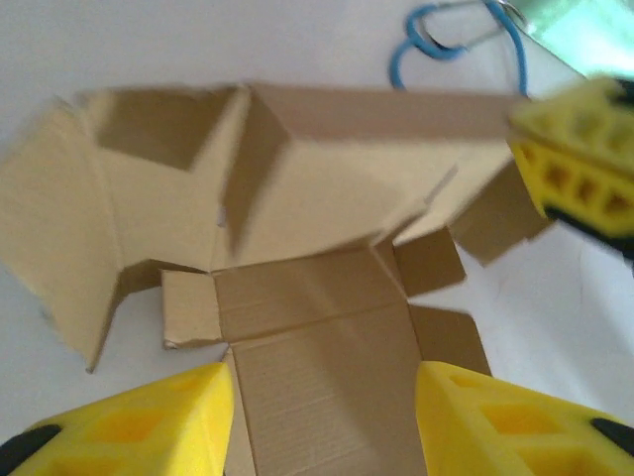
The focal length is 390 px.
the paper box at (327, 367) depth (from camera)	0.270 meters
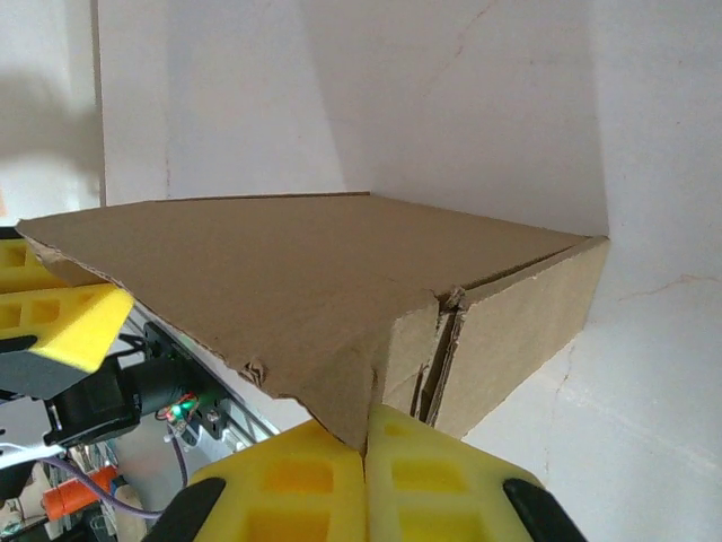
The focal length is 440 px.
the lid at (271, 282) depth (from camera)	0.106 meters
